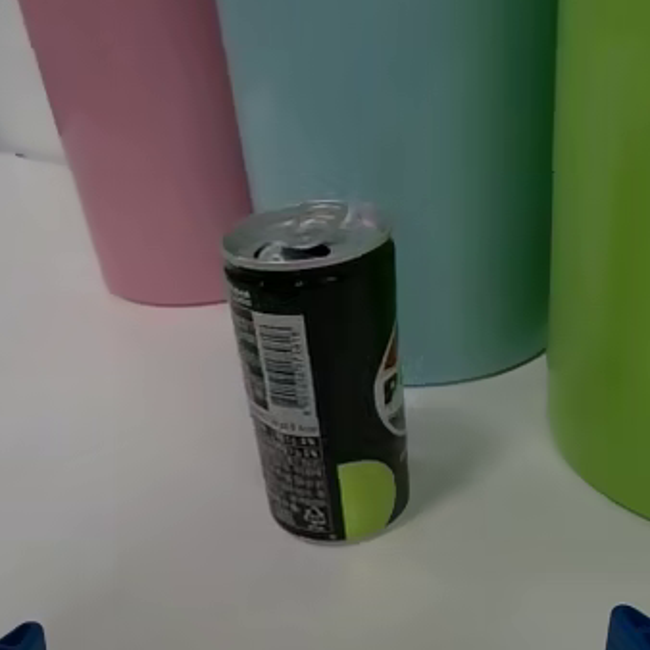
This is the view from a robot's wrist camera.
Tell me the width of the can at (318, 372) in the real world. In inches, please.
It measures about 1.9 in.
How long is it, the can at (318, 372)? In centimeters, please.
It's about 11.2 cm long.
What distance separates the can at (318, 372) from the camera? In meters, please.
That's 0.219 m.
